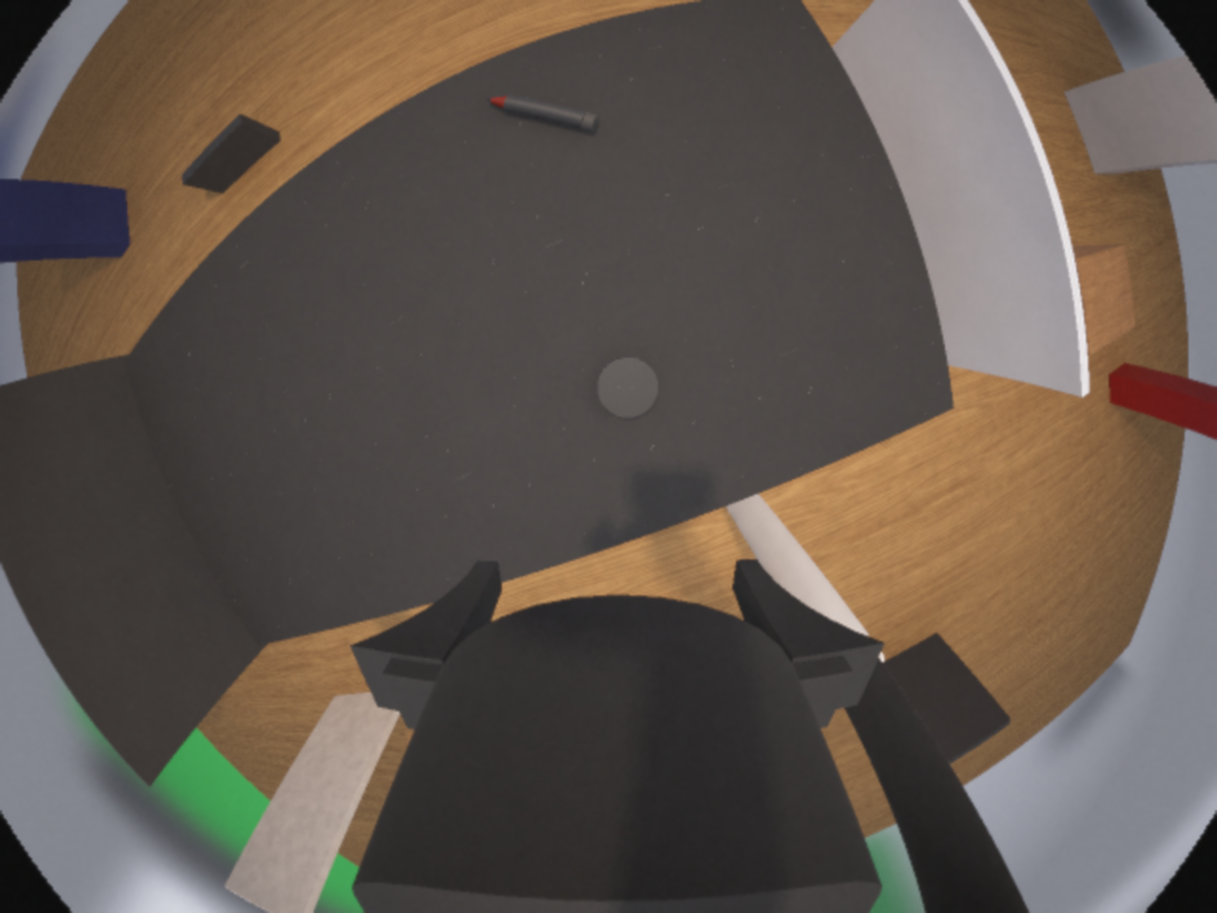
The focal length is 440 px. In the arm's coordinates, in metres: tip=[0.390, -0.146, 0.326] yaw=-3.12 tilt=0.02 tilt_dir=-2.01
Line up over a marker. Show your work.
Marker: at (546, 111)
Going straight down, the gripper lands at: (612, 408)
Error right in the picture ≈ -0.057 m
Error up in the picture ≈ 0.285 m
Picture right, in the arm's axes = (cos(yaw), sin(yaw)) = (cos(-3.12), sin(-3.12)) = (-1.000, -0.022)
Picture up, in the arm's axes = (-sin(yaw), cos(yaw)) = (0.022, -1.000)
Move = error right × picture right + error up × picture up = -0.057 × (-1.000, -0.022) + 0.285 × (0.022, -1.000) = (0.063, -0.284) m
Target = tip + move = (0.390, -0.146) + (0.063, -0.284) = (0.453, -0.430) m
Length of the move = √(0.063² + (-0.284)²) = 0.291 m
Lined up before the move (within 0.02 m)? 0.291 ≥ 0.02, so no
